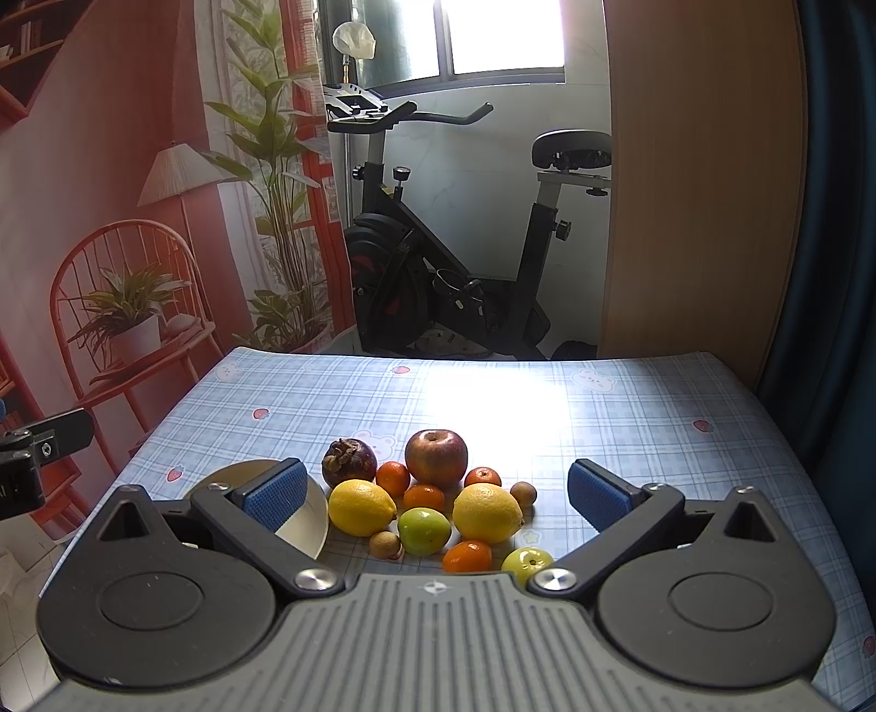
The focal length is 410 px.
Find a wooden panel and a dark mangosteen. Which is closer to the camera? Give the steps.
Wooden panel: pixel (700, 181), depth ≈ 47.1 cm
Dark mangosteen: pixel (350, 462), depth ≈ 38.9 cm
Compare the depths: 38.9 < 47.1
Answer: dark mangosteen
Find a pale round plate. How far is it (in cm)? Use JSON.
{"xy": [306, 526], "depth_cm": 38.5}
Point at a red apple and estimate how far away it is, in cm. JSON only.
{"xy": [436, 458], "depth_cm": 39.8}
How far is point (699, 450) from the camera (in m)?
0.415
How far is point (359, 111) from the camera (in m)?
1.067
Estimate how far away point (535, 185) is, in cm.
120.8
